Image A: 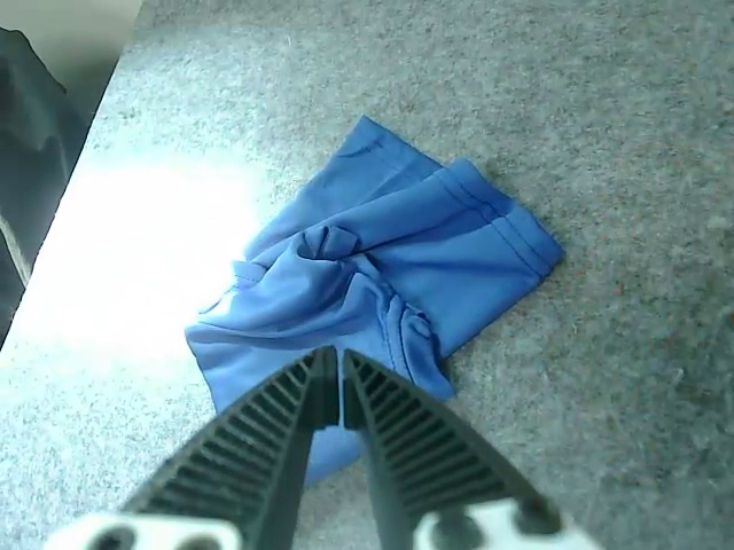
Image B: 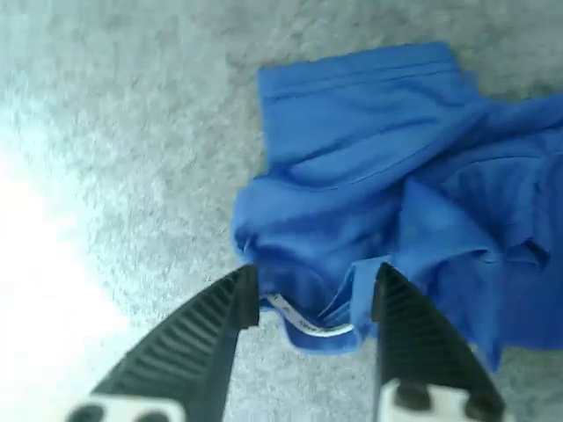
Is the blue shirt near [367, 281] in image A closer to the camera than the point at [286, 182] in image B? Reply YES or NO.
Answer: NO
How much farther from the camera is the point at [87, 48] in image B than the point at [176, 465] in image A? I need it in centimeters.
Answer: 16.1 cm
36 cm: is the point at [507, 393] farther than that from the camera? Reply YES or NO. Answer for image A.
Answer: NO
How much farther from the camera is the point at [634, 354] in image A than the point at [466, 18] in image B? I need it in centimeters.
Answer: 3.2 cm
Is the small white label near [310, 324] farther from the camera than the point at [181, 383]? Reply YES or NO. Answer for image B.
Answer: YES
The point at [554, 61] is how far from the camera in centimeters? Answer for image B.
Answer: about 21.2 cm
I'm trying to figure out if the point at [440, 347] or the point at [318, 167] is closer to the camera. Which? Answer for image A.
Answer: the point at [440, 347]
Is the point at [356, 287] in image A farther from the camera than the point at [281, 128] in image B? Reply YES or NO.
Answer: YES
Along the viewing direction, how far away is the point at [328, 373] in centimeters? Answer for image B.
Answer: about 26.6 cm
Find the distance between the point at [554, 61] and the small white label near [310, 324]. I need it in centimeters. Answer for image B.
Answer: about 19.8 cm
